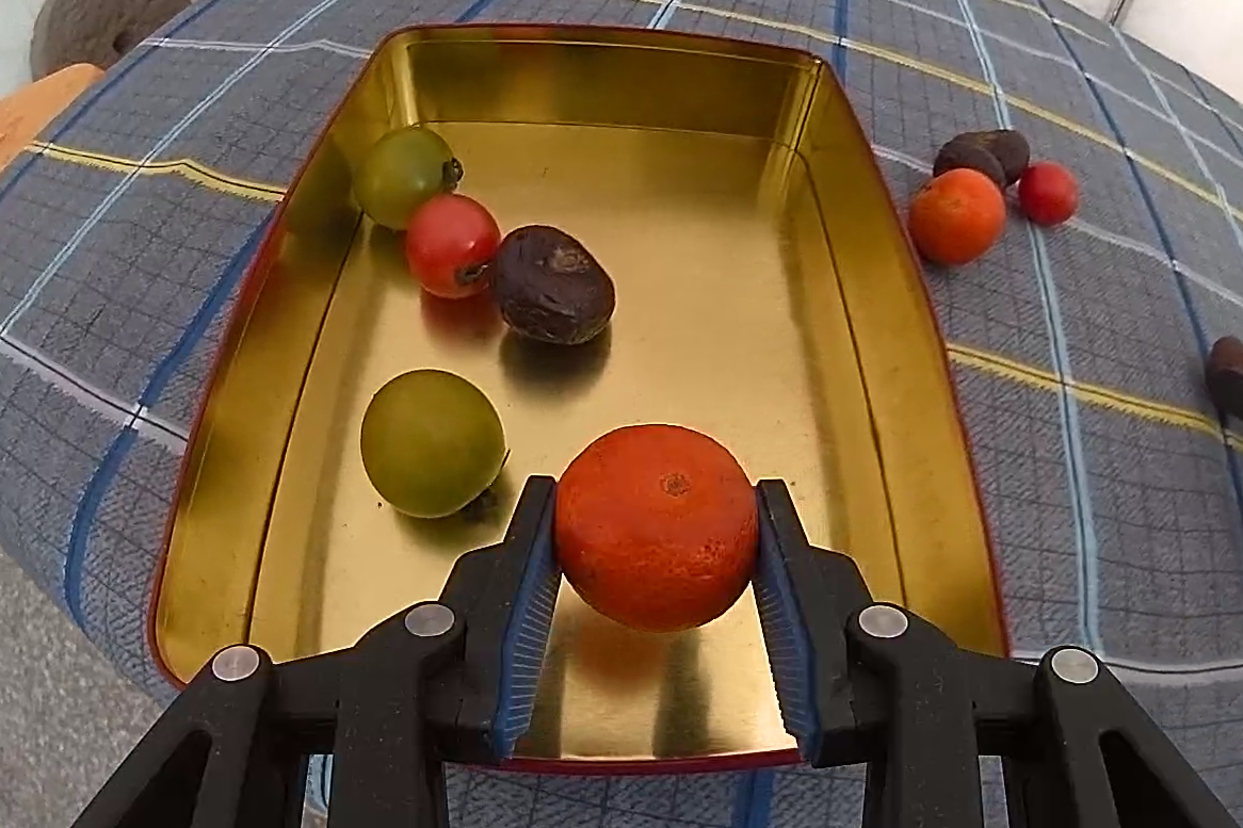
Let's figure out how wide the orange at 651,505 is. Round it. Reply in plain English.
To fit around the orange at 651,505, the fingers should spread 3 cm.
